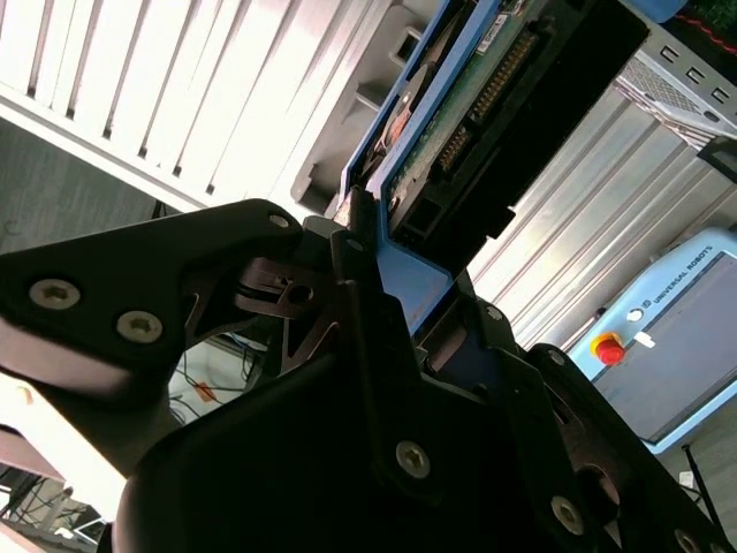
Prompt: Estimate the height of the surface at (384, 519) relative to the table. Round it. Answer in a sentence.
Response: Its height is 17 in.

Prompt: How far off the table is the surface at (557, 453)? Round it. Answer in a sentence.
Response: Its height is 17 in.

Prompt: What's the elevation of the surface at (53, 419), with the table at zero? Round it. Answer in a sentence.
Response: It's 17 in up.

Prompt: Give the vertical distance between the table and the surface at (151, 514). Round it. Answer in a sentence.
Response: Its height is 18 in.

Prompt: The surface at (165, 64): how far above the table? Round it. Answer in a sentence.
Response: Its height is 0 in.

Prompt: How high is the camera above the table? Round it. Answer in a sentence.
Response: The camera is at 19 in.

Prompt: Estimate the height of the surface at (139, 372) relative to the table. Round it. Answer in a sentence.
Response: It's 17 in up.

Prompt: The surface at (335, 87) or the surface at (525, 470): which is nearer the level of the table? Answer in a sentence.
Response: It's the surface at (335, 87).

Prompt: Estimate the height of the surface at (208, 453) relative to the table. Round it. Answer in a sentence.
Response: Its height is 17 in.

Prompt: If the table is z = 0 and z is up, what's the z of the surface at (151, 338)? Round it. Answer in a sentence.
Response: Its height is 17 in.

